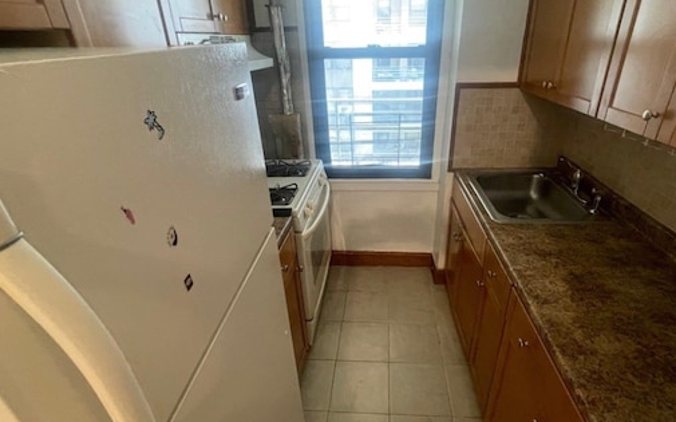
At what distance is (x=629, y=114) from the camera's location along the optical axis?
1.12m

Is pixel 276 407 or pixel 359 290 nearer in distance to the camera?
pixel 276 407

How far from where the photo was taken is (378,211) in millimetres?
2754

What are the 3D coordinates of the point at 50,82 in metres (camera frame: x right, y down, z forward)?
(-0.31, -0.14, 0.43)

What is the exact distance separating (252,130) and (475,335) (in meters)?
1.46

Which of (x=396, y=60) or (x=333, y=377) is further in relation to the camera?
(x=396, y=60)

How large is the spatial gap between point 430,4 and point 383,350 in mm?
2090

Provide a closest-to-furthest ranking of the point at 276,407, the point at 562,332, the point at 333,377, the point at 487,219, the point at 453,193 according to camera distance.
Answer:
the point at 562,332
the point at 276,407
the point at 487,219
the point at 333,377
the point at 453,193

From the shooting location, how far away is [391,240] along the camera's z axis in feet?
9.37

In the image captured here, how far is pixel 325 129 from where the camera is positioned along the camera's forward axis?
2625mm

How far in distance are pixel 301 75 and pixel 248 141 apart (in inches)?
64.5

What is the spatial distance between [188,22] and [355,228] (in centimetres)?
178

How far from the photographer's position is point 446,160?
2.36m

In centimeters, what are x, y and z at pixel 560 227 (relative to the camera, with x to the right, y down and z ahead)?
(98, 7, 155)

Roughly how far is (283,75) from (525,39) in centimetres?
142

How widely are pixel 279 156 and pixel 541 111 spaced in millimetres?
1705

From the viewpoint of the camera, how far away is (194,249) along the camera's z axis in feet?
2.31

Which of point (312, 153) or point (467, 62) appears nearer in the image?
point (467, 62)

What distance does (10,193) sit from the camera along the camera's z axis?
1.24 feet

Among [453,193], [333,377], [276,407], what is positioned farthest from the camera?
[453,193]

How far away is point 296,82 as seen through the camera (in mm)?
2506

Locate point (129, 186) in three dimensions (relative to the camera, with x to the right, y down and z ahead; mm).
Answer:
(-291, -32, 543)

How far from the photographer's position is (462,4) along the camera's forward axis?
198 cm
